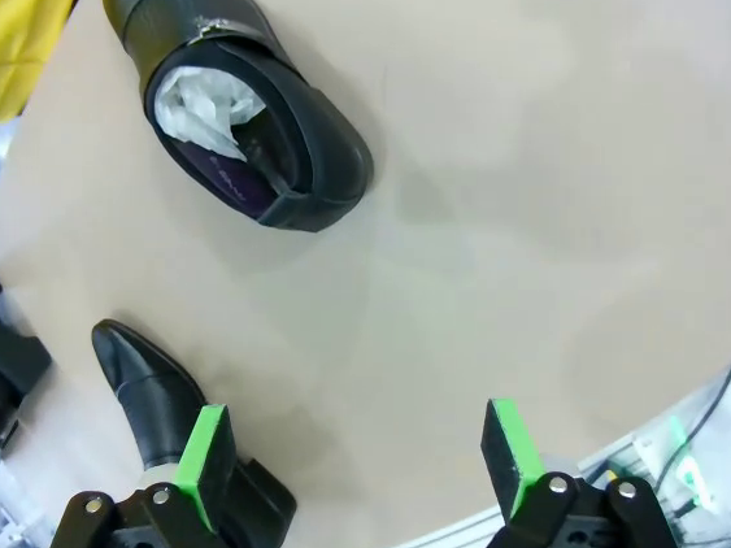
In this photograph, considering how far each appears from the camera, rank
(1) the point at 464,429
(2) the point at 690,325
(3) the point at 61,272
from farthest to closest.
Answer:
1. (3) the point at 61,272
2. (1) the point at 464,429
3. (2) the point at 690,325

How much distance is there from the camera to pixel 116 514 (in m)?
0.08

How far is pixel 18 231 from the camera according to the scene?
43.1 cm

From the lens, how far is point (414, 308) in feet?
1.09

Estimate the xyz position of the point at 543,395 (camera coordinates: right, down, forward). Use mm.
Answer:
(133, 90, 327)

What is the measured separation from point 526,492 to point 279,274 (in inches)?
11.18

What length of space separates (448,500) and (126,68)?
18.28 inches

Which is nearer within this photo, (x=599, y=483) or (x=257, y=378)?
(x=257, y=378)

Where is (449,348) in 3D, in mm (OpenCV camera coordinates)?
(61, 54, 335)

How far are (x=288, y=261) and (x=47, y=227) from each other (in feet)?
0.94

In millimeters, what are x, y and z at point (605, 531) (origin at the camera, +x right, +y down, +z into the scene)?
(52, 56, 82)

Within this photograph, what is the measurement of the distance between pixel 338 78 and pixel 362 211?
0.09 meters

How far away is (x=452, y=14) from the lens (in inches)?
10.27

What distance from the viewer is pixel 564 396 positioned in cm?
32.3

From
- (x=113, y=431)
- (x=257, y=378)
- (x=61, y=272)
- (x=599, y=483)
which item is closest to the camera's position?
(x=257, y=378)

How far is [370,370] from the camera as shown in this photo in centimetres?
36.0

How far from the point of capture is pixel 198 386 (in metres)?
0.42

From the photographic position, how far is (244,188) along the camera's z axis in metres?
0.24

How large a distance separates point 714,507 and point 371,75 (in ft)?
1.67

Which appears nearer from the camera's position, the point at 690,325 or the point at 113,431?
the point at 690,325

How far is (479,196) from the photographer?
0.29 meters

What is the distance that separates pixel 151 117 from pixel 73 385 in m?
0.41

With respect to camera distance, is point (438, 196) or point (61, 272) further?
point (61, 272)
